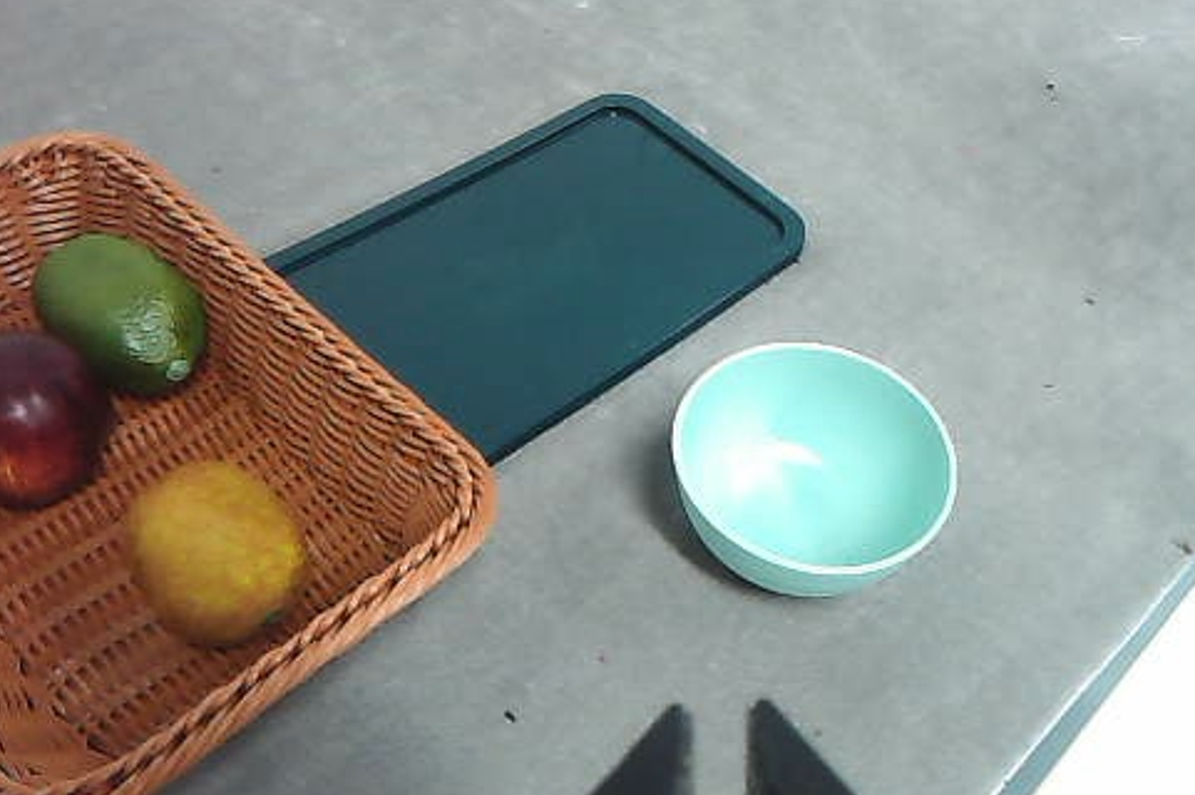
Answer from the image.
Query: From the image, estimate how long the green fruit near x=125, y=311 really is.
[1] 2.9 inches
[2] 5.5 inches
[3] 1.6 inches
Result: 1
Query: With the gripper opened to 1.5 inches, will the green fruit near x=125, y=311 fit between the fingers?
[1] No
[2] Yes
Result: 1
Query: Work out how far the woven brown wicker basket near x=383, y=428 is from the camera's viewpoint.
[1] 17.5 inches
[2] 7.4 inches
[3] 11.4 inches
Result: 1
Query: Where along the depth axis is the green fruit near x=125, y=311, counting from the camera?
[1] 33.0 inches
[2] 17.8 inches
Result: 2
